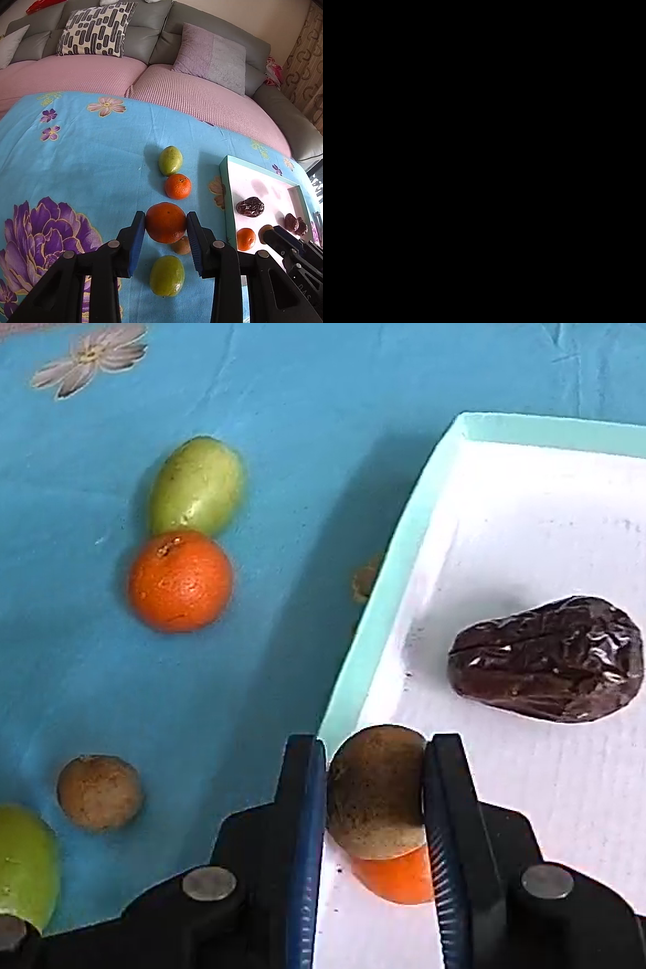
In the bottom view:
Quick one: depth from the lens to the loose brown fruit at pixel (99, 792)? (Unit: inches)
7.2 in
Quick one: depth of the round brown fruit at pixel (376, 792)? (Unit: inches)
4.9 in
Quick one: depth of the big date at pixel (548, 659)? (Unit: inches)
6.9 in
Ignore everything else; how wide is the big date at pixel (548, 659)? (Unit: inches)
1.3 in
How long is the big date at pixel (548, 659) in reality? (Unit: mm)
55 mm
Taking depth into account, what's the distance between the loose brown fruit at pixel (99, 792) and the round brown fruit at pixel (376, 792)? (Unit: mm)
103 mm
